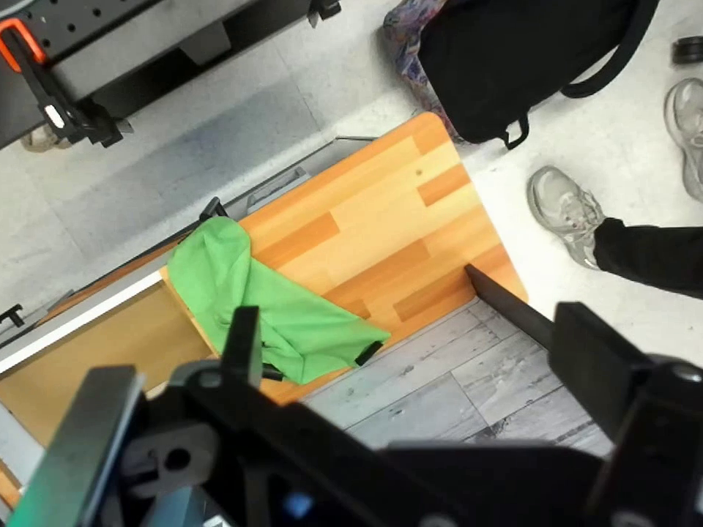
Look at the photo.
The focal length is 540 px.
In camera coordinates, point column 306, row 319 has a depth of 69 centimetres.
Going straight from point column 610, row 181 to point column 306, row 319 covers 94 centimetres.
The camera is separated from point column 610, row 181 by 130 centimetres.
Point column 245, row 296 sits 67 centimetres from the camera.
